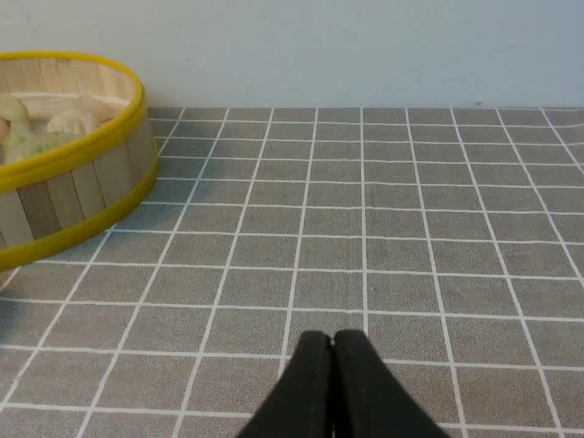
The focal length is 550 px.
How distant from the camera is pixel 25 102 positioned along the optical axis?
487 millimetres

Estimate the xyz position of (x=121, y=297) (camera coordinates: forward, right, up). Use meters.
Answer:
(0.324, -0.099, -0.046)

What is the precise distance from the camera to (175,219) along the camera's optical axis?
0.387 metres

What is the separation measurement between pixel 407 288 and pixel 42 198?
0.222m

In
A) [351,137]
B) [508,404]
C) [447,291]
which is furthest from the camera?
[351,137]

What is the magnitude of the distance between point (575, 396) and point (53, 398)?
249mm

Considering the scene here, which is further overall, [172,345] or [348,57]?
[348,57]

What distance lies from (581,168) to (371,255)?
0.673 feet

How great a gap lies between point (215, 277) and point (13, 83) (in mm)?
306

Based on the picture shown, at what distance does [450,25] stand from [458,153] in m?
0.128

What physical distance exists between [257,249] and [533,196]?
0.678 feet

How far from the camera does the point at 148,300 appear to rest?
321mm

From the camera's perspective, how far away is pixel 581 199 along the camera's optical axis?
39.7cm

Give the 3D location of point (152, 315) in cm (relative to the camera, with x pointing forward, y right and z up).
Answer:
(31.1, -7.8, -5.4)

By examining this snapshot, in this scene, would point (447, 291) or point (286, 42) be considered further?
point (286, 42)

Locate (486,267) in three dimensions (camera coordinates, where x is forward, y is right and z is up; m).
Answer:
(0.339, 0.120, -0.030)

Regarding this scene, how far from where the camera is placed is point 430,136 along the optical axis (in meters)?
0.481

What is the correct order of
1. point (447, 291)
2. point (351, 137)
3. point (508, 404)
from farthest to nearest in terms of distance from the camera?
point (351, 137) → point (447, 291) → point (508, 404)

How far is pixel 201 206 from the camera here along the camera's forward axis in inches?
15.72

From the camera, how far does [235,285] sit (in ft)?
1.082

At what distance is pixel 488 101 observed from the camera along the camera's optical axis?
21.10 inches

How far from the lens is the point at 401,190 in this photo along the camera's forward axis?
41.1 cm

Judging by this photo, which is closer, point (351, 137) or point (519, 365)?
point (519, 365)
